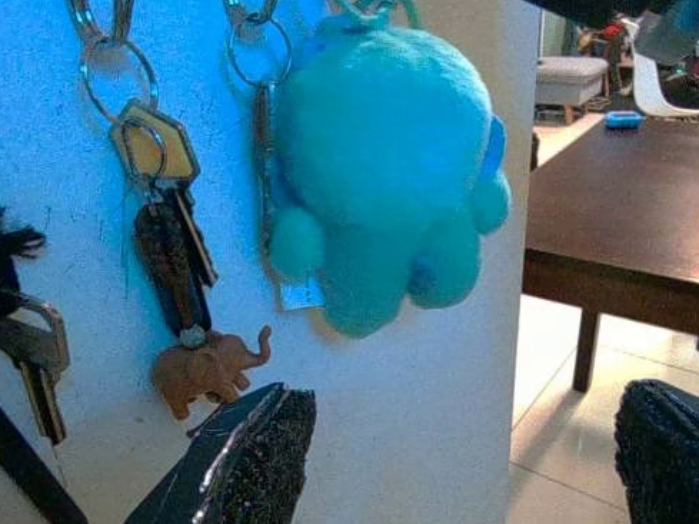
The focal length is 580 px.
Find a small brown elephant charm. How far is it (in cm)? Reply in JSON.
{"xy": [210, 368], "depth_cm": 15.9}
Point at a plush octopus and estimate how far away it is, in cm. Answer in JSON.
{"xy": [382, 178], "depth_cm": 16.8}
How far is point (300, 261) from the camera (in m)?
0.181
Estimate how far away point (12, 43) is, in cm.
11.0
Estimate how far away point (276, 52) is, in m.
0.161
